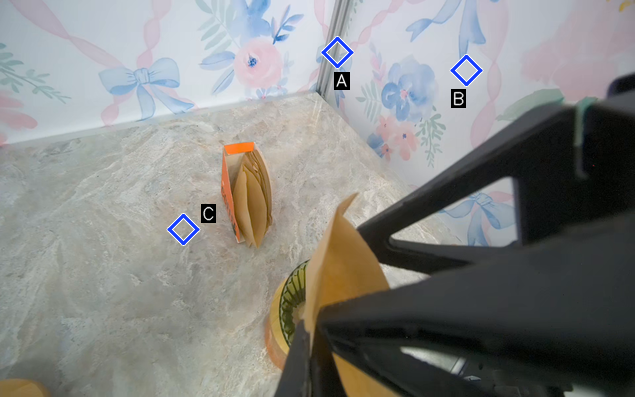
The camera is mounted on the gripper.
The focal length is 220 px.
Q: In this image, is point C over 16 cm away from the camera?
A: Yes
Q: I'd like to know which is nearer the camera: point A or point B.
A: The closer one is point B.
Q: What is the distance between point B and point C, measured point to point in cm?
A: roughly 62.4 cm
